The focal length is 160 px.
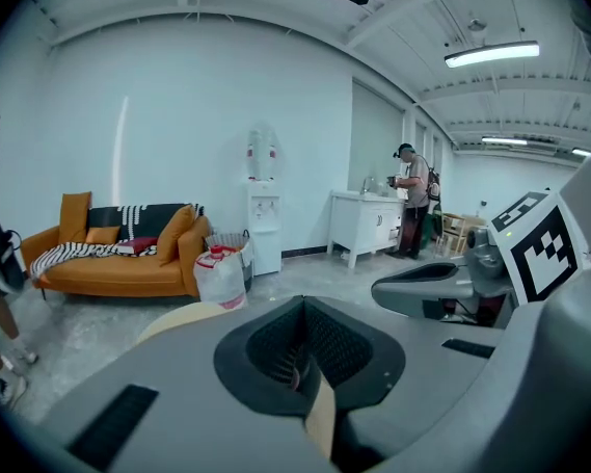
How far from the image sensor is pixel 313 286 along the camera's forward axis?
4.508 feet

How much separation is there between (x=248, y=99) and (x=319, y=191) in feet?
4.102

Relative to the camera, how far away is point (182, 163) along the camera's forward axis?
115.3 centimetres

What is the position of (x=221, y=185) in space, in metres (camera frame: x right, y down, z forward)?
(-0.699, -0.470, 1.359)

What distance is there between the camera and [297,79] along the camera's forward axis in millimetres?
1251

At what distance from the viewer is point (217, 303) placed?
756 millimetres

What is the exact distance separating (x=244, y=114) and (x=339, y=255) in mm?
1940

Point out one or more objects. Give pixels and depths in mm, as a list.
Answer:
- person (414, 199): 1727 mm

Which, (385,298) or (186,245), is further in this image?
(186,245)

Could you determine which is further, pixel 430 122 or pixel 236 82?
pixel 430 122

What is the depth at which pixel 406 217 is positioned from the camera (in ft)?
6.253

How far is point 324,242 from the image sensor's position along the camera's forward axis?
2.047 meters

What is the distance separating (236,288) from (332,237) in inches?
56.25

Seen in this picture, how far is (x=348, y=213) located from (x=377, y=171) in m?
1.175

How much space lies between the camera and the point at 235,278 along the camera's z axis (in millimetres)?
788

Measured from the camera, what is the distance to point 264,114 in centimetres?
127.9

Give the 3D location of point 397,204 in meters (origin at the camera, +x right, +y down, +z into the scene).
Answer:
(1.289, -0.391, 1.744)

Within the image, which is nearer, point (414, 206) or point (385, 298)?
point (385, 298)
